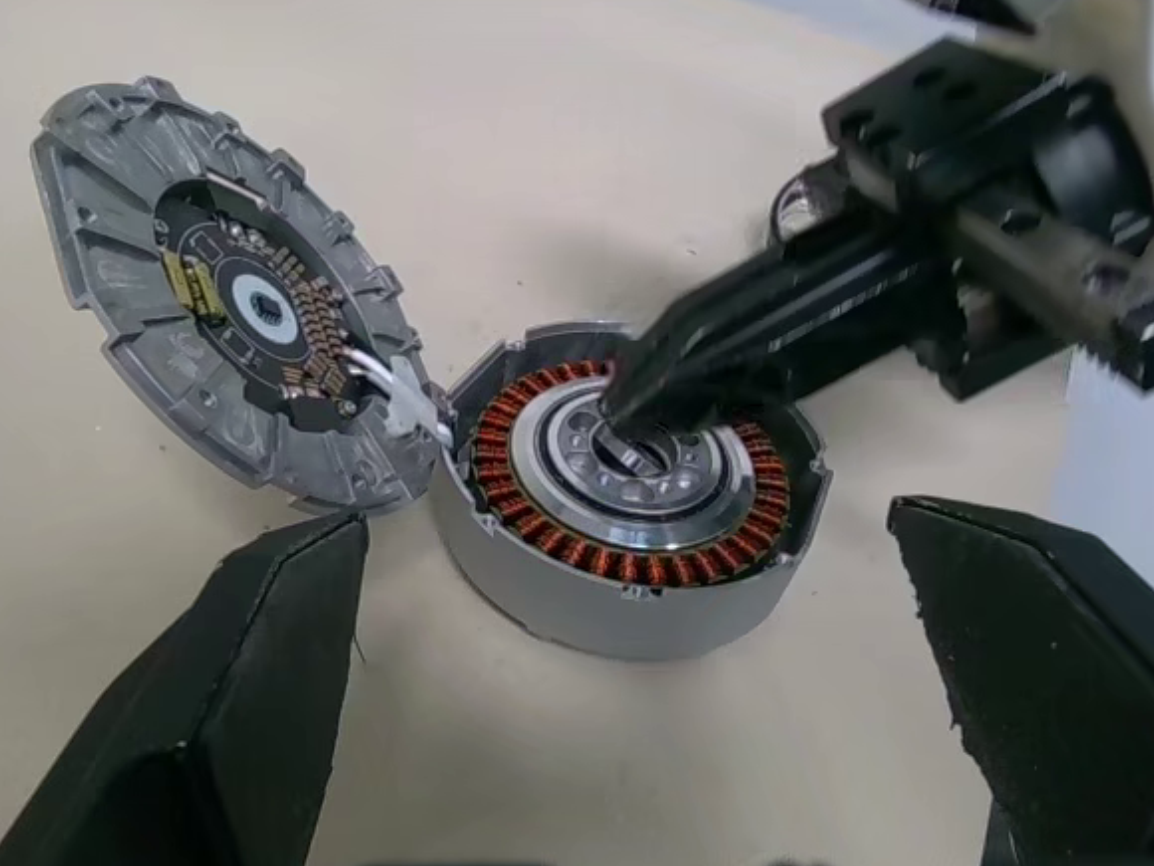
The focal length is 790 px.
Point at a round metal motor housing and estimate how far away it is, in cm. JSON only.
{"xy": [570, 606], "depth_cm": 14.1}
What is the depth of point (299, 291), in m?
0.141
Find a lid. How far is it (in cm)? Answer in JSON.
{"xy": [259, 331], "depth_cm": 12.6}
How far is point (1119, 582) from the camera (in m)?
0.070
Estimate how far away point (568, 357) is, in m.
0.188
